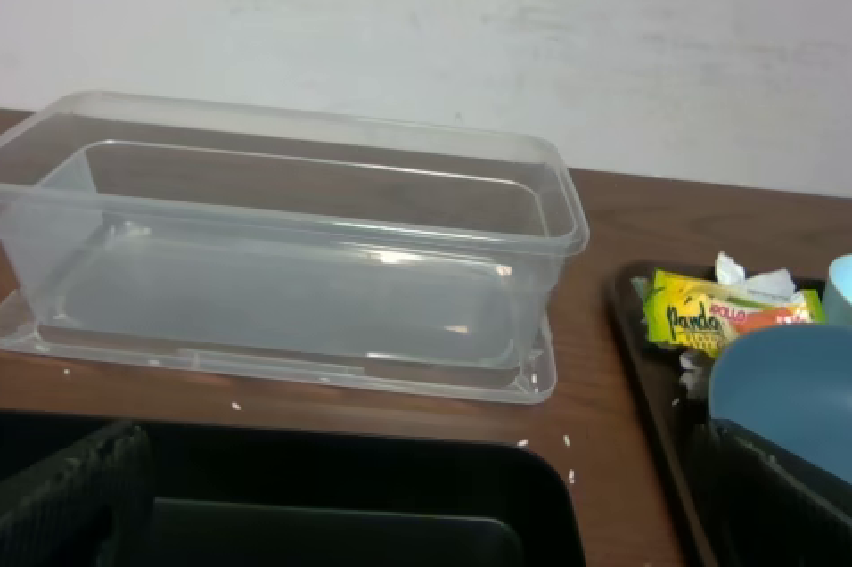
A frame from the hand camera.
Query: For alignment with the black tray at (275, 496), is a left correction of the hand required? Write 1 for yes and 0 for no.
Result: 1
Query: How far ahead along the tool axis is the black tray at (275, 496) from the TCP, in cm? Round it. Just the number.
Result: 11
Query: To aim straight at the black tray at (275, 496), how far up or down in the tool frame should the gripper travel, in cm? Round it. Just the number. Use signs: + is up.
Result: -14
